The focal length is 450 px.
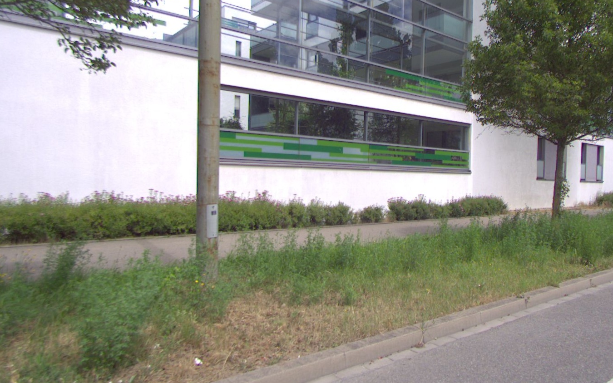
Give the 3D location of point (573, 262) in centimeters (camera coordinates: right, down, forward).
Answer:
(468, 121, 758)

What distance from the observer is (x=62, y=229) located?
9232 mm

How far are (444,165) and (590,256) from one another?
33.5 ft

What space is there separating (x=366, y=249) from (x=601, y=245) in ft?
13.6

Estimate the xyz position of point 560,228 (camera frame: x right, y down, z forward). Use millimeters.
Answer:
(5156, 726, 8814)

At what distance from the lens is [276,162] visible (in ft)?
45.1

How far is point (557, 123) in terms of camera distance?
882 centimetres

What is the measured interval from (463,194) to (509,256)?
38.9 feet

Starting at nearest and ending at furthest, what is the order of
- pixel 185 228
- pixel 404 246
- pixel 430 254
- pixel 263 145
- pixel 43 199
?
pixel 404 246
pixel 430 254
pixel 43 199
pixel 185 228
pixel 263 145

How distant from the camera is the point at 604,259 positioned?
7824 millimetres

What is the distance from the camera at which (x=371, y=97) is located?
1576 centimetres

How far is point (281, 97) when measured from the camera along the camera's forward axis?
45.5 ft

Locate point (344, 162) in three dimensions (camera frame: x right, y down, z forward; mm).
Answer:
(1326, -945, 15298)

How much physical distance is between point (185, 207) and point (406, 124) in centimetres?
1093

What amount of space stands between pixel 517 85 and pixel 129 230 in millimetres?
8739

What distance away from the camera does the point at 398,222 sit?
14.4 metres

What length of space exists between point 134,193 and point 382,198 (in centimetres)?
855

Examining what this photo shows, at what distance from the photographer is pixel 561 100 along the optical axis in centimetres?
967

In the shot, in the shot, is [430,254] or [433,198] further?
[433,198]

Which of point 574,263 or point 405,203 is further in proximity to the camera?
point 405,203

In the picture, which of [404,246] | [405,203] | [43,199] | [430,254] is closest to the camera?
[404,246]

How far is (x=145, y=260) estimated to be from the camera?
7.77m

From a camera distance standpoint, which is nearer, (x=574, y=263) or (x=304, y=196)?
(x=574, y=263)
